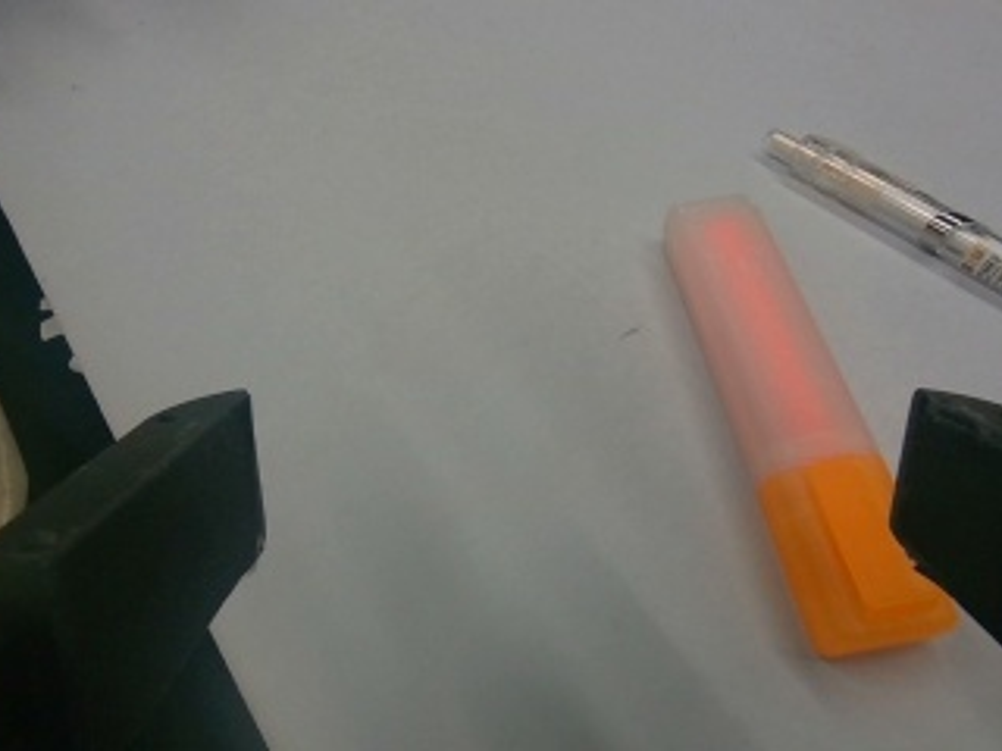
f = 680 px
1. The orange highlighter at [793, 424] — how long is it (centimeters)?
11.3 cm
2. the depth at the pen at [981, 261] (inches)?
7.1 in
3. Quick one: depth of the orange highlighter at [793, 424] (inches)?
5.9 in
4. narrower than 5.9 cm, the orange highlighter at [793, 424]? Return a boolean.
true
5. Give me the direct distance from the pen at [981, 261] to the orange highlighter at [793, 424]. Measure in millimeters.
81 mm
